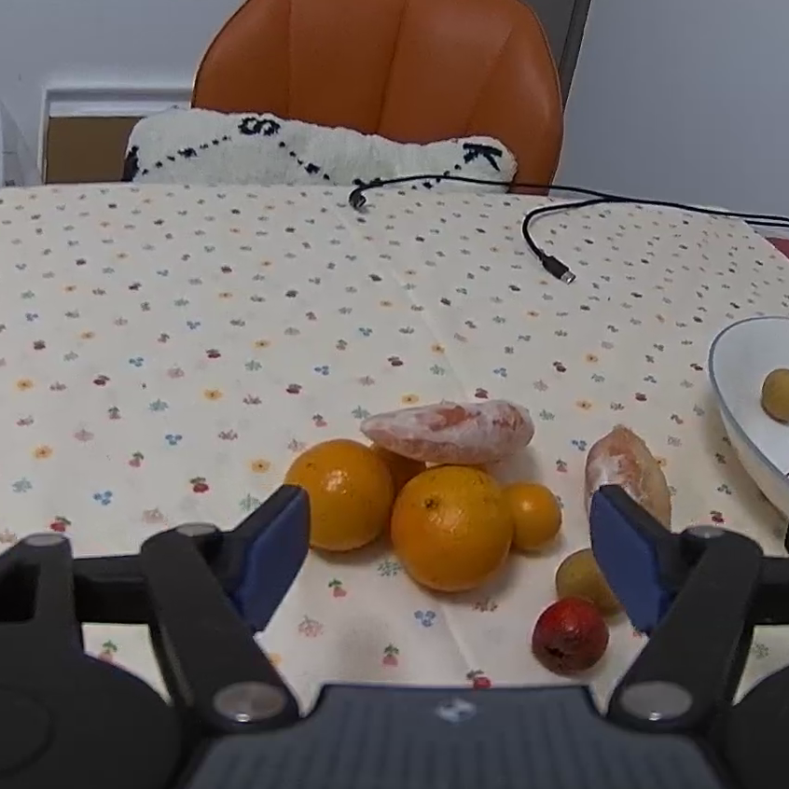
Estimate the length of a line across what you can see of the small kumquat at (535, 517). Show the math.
Actual span ~ 2.5 cm
Edges: (528, 482), (542, 550)
Span in pixels = sqrt((542 - 528)**2 + (550 - 482)**2) = 69 px
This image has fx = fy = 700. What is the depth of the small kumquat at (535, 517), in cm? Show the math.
Depth = focal length * actual span / span in pixels = 700 * 2.5 / 69 = 25.4 cm
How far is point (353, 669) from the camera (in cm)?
19.3
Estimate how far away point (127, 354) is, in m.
0.300
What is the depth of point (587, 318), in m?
0.415
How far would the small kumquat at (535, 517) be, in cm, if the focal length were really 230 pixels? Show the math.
Depth = focal length * actual span / span in pixels = 230 * 2.5 / 69 = 8.3 cm
